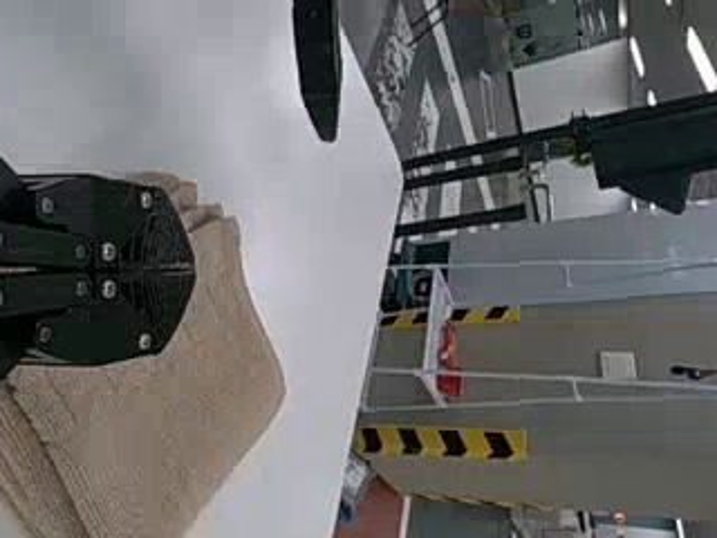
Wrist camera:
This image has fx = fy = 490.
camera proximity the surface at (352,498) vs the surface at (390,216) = the surface at (390,216)
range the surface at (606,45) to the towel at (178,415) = 9.8 m
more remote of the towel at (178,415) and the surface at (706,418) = the surface at (706,418)
